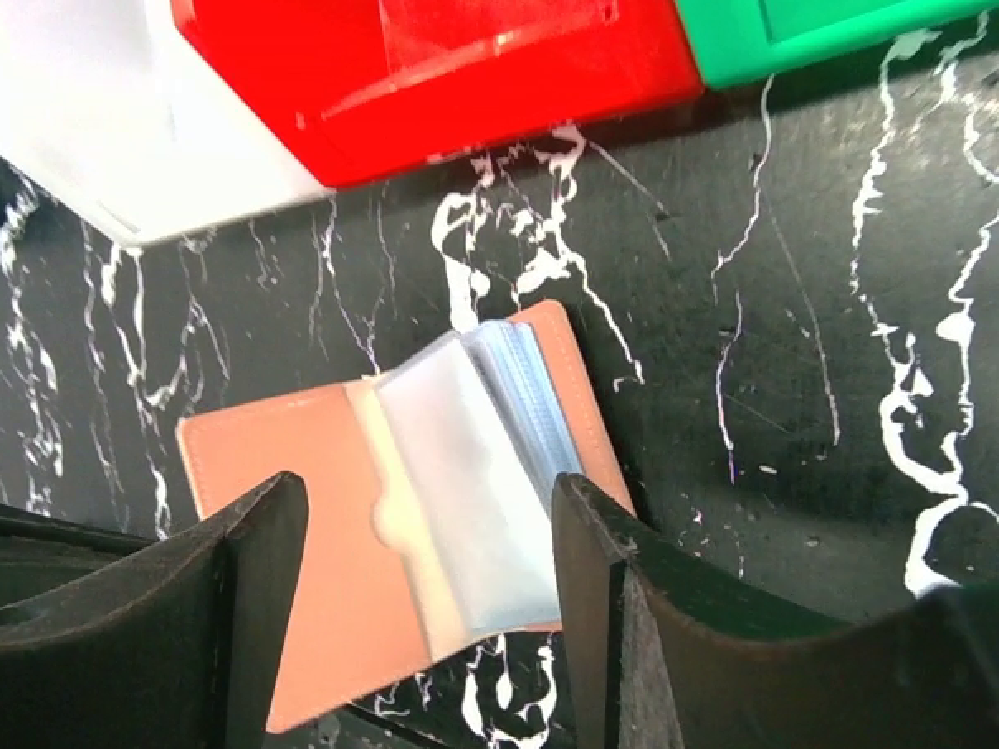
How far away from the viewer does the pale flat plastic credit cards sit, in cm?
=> 21.8 cm.
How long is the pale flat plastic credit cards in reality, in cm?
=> 9.4 cm.
